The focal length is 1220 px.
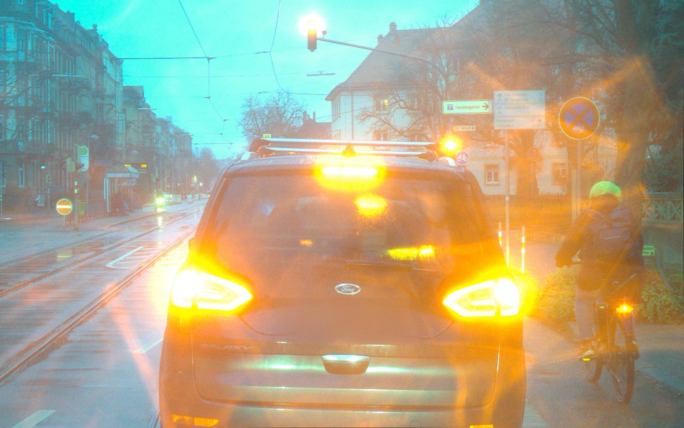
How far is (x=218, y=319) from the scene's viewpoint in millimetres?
5588

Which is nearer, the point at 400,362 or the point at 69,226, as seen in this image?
the point at 400,362

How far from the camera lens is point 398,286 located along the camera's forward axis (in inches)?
219

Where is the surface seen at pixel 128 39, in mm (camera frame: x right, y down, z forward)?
(-8130, -6496, 47040)

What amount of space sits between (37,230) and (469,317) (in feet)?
141

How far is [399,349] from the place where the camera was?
18.0ft

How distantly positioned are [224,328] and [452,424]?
44.3 inches

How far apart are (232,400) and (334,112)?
1390mm

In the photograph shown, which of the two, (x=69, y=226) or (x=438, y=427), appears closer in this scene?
(x=438, y=427)

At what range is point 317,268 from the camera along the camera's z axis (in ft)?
18.3

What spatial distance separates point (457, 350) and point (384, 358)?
34 centimetres

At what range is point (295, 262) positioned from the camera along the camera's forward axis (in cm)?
557

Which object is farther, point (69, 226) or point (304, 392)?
point (69, 226)

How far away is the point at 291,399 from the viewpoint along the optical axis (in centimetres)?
546

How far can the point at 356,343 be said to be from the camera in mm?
5501

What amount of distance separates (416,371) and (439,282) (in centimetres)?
41

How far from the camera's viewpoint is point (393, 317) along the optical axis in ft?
18.1

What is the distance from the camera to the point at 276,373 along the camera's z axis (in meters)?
5.51

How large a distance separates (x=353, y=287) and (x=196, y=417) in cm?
93

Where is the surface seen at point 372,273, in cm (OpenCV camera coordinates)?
(15, 29, 554)

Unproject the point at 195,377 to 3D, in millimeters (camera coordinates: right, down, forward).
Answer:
(-657, 755, 5548)
